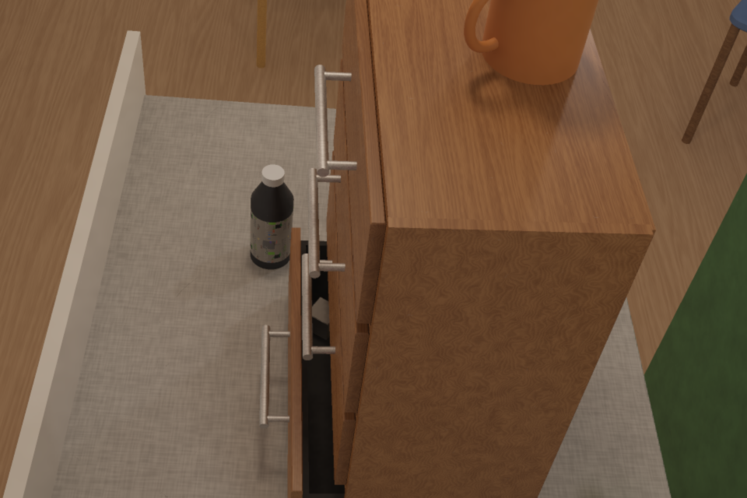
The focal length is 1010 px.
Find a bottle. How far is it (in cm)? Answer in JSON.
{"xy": [271, 220], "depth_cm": 138.1}
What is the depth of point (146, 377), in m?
1.31
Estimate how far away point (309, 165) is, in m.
1.61
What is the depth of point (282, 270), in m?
1.46
